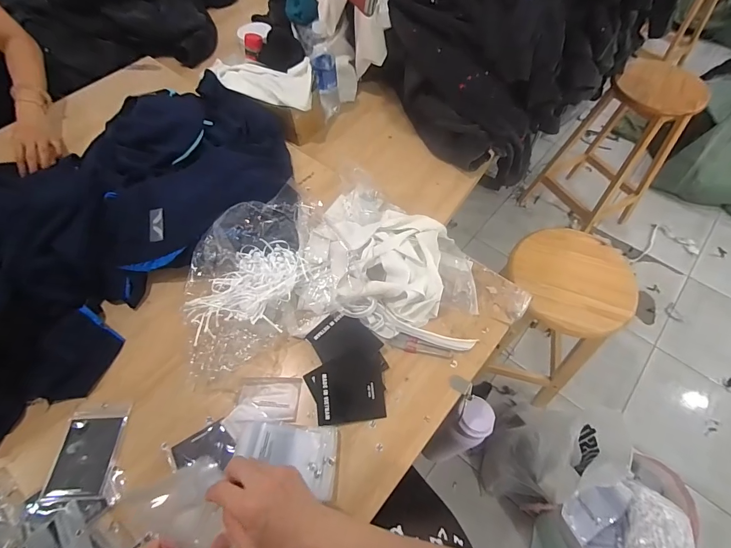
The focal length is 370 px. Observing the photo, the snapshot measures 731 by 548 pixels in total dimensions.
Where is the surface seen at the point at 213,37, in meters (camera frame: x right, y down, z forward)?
(-0.469, -0.727, 1.130)

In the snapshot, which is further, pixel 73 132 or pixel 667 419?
pixel 667 419

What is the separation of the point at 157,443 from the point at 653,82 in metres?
1.631

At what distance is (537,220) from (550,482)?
3.685ft

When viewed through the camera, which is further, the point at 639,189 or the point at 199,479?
the point at 639,189

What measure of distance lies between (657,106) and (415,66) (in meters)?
0.791

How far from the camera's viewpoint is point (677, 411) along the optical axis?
1262mm

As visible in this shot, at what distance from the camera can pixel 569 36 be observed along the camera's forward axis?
0.782 m

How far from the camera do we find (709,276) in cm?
148.6

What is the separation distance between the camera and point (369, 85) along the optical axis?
102.8 cm

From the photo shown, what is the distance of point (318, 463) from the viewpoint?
49.3 centimetres

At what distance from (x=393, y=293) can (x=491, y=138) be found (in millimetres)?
471

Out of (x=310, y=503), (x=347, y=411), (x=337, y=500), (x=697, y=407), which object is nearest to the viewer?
(x=310, y=503)

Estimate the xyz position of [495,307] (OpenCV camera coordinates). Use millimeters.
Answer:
(219, 56, 618)

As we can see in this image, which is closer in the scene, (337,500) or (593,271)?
(337,500)

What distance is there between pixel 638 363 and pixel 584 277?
72.0cm

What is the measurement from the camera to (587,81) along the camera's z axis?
826mm

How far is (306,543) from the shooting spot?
13.63 inches

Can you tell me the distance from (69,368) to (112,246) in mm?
202

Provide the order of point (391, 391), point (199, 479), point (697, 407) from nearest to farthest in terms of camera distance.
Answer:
1. point (199, 479)
2. point (391, 391)
3. point (697, 407)

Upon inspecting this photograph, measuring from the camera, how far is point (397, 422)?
1.731 feet

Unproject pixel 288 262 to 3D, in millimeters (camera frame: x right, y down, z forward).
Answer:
(-130, -19, 623)

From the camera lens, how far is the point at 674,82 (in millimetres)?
1172
